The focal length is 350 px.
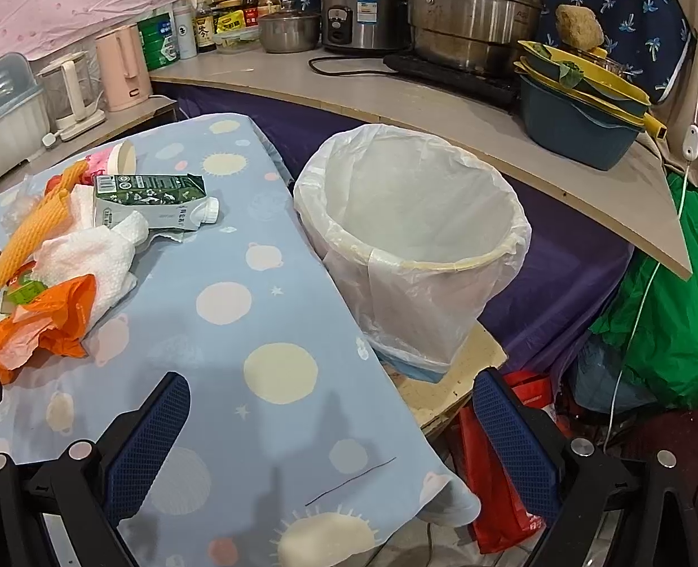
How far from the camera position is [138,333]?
0.254 metres

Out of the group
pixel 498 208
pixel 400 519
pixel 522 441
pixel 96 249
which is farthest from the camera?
pixel 498 208

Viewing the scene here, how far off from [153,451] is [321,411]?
0.161 meters

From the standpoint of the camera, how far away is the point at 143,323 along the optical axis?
0.261 metres

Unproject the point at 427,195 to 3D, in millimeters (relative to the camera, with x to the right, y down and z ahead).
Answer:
(112, -124, 479)

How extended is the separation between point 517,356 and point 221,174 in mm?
693

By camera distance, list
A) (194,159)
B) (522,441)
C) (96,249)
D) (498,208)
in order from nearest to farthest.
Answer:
(522,441) < (96,249) < (498,208) < (194,159)

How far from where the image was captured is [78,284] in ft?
0.755

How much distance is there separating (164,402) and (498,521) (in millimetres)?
819

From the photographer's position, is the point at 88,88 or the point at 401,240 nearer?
the point at 401,240

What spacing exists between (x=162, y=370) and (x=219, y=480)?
0.098 m

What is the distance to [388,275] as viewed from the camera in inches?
11.10

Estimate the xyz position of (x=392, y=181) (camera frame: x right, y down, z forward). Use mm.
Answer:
(61, -143, 476)

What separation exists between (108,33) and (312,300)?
3.058ft

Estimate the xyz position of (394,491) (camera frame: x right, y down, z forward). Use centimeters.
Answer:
(3.1, 13.3, 19.5)

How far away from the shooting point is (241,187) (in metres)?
0.399

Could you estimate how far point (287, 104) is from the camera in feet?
2.132

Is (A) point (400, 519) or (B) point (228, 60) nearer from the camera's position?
(A) point (400, 519)

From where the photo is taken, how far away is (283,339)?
26.7 cm

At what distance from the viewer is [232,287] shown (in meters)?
0.296

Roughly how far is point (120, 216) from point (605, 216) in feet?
1.741

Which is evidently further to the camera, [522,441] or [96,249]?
[96,249]

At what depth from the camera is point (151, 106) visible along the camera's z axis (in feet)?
2.369
